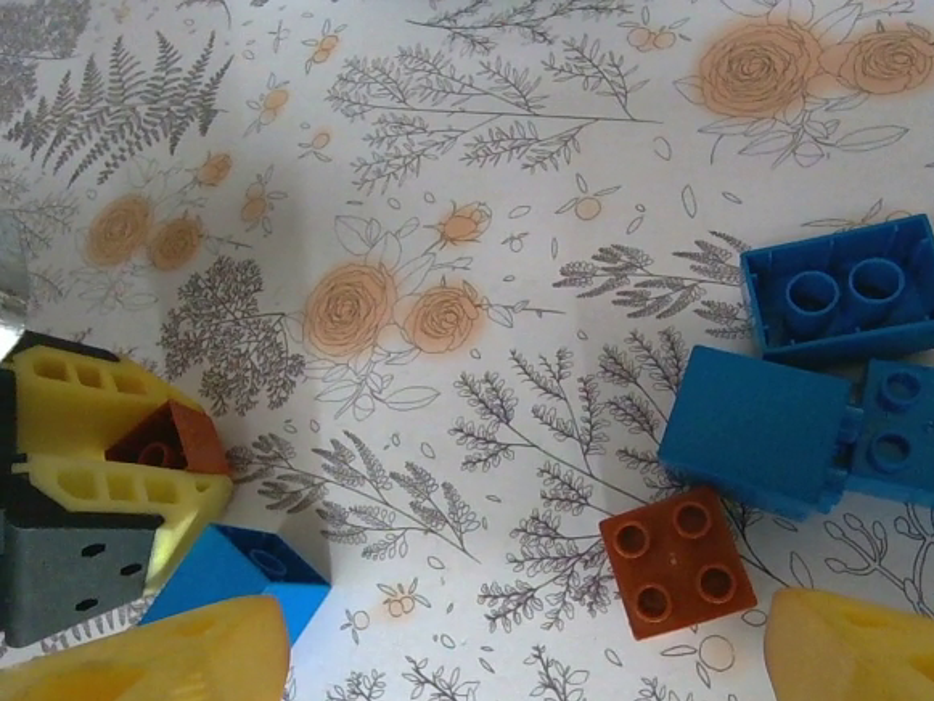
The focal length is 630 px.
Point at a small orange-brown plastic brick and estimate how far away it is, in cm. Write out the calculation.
Position in the image: (677, 563)
Edges: (656, 504), (696, 623)
Size in pixels = sqrt((696 - 656)^2 + (623 - 504)^2) = 126 px
Physical size: about 3.0 cm
Distance = focal length * physical size / size in pixels = 630 * 3.0 / 126 = 15.0 cm
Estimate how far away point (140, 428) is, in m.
0.223
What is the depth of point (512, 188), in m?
0.236
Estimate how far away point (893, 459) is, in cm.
15.1
